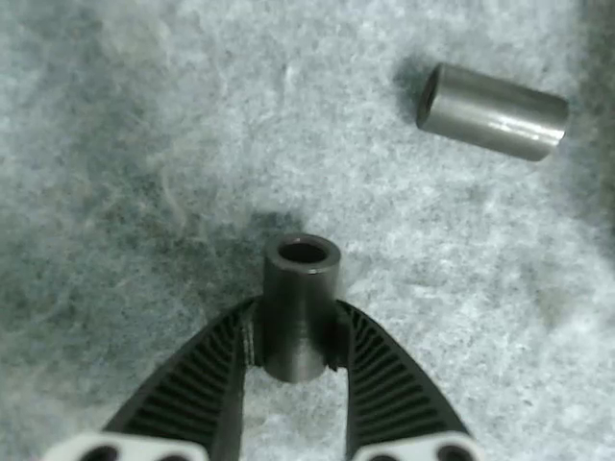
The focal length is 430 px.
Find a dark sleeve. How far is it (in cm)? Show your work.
Position in the image: (299, 305)
Edge pixels: (295, 233), (295, 382)
Apparent span = 382 - 233 = 149 px
Physical span ≈ 3.7 cm
Distance from the camera = focal length × physical span / apparent span = 430 × 3.7 / 149 = 10.7 cm
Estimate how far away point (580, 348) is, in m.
0.123
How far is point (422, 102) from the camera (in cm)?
11.9
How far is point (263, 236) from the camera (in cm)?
12.0
